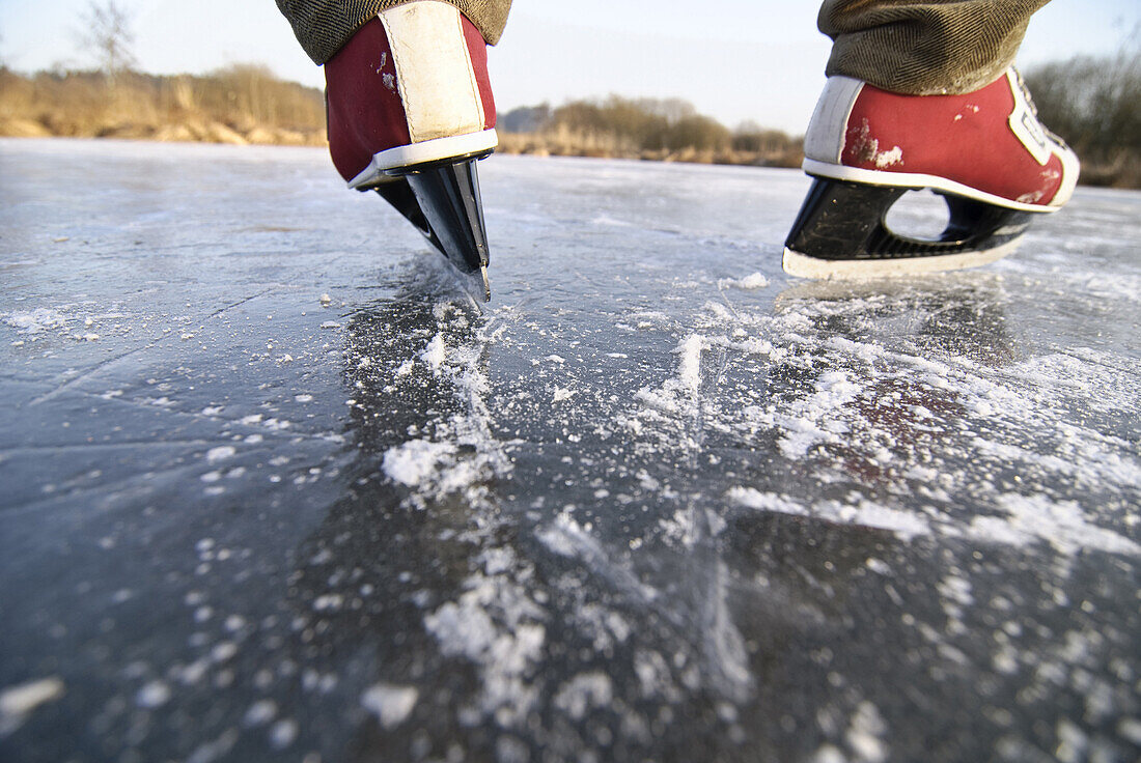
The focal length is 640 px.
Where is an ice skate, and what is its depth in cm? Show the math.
Location: (933, 158)
Edge pixels: (802, 207), (1072, 150)
Size in the image = √((1072 - 802)² + (207 - 150)²) = 276 px
True size ≈ 23.6 cm
Depth = focal length × true size / size in the image = 640 × 23.6 / 276 = 54.7 cm
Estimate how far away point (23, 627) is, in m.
0.215
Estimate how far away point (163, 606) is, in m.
0.222
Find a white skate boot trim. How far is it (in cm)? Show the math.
Location: (924, 184)
Edge pixels: (801, 166), (1059, 206)
Size in the image = √((1059 - 801)² + (206 - 166)²) = 261 px
True size ≈ 21.6 cm
Depth = focal length × true size / size in the image = 640 × 21.6 / 261 = 53.0 cm
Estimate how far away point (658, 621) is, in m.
0.225
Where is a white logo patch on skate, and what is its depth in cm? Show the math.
Location: (1028, 128)
Edge pixels: (1011, 82), (1045, 163)
Size in the image = √((1045 - 1011)² + (163 - 82)²) = 88 px
True size ≈ 7.6 cm
Depth = focal length × true size / size in the image = 640 × 7.6 / 88 = 55.3 cm
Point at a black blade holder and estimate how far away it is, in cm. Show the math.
Location: (869, 231)
Edge pixels: (795, 223), (1025, 229)
Size in the image = √((1025 - 795)² + (229 - 223)²) = 230 px
True size ≈ 21.0 cm
Depth = focal length × true size / size in the image = 640 × 21.0 / 230 = 58.4 cm
